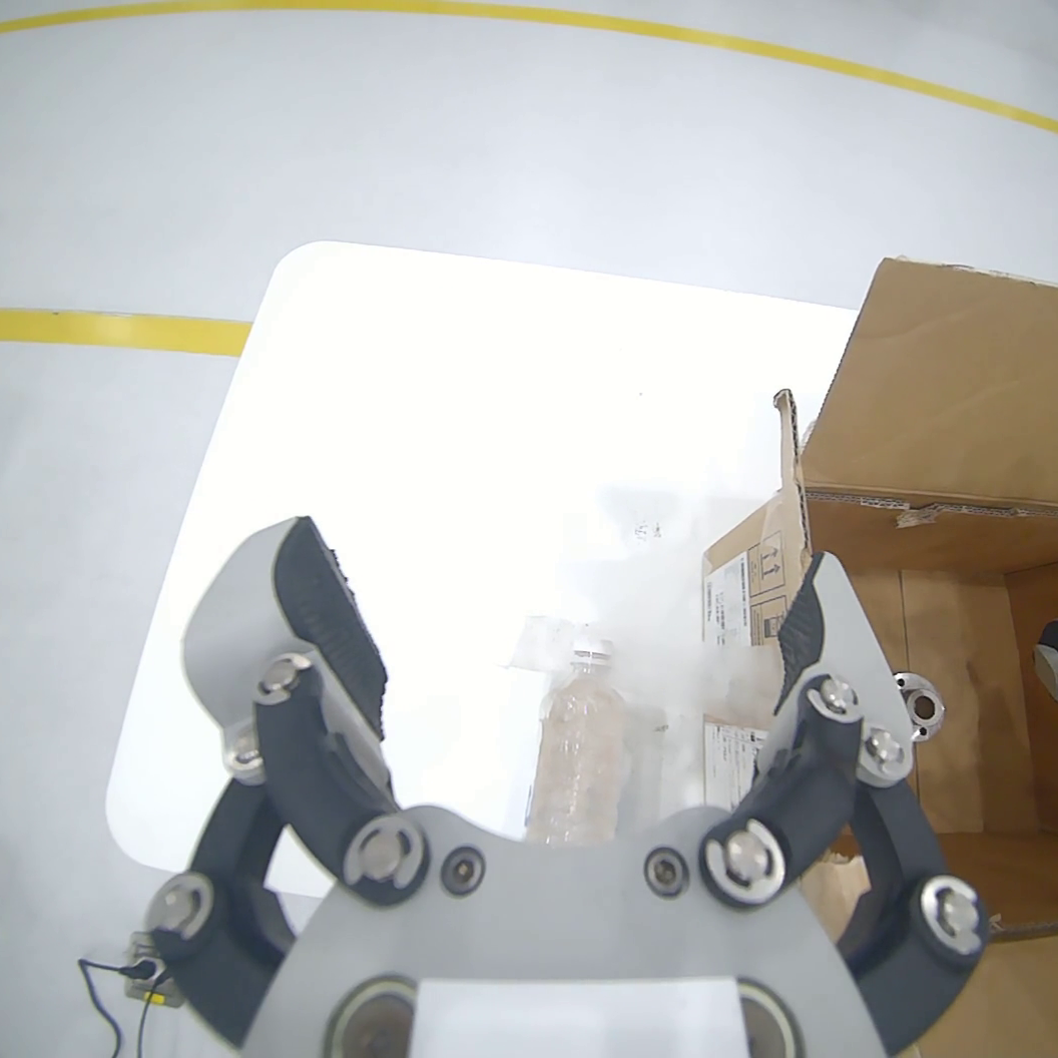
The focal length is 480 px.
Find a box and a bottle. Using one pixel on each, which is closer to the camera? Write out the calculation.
Box: pixel (990, 413), depth: about 24.4 cm
Bottle: pixel (580, 776), depth: about 35.4 cm
Comparison: 24.4 < 35.4
Answer: box
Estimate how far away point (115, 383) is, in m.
1.106
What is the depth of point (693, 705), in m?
0.393
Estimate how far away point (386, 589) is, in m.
0.404
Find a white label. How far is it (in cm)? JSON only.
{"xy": [731, 747], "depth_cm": 34.2}
